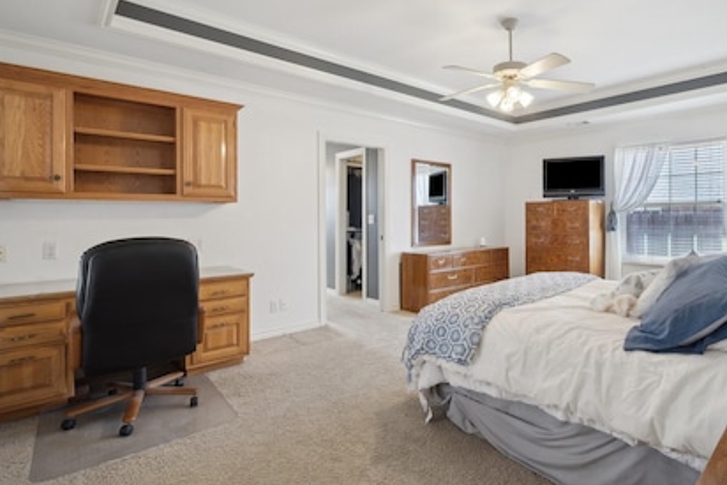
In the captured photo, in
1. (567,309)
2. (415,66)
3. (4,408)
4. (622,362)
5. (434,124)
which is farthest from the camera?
(434,124)

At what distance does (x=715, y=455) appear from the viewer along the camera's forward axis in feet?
3.92

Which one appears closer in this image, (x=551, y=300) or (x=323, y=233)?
(x=551, y=300)

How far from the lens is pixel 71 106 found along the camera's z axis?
3.41 m

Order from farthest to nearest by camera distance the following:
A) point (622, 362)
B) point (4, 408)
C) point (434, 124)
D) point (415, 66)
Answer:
point (434, 124) → point (415, 66) → point (4, 408) → point (622, 362)

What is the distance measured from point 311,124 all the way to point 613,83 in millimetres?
3331

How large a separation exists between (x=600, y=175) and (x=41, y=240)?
19.0 ft

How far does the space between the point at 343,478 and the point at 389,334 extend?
8.14ft

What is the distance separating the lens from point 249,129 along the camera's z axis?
439 cm

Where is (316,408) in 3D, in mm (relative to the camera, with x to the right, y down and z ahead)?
(-264, 1036, 2986)

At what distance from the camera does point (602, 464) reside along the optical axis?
1846mm

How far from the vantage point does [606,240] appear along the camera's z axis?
555 cm

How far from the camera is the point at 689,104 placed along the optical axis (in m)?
4.34

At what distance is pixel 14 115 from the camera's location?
3243 mm

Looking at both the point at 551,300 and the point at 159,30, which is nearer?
the point at 551,300

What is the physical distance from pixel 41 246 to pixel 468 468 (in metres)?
3.29

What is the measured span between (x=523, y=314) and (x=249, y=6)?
107 inches

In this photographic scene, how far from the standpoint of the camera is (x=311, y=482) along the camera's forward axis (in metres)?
2.20

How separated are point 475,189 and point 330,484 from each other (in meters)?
5.11

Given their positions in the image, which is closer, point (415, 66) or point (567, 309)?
point (567, 309)

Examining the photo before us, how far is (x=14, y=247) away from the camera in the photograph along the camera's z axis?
351 cm

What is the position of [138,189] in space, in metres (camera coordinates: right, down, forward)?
(-1.79, -0.45, 3.95)

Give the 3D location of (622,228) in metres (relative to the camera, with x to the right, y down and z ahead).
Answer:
(3.39, -0.19, 5.44)
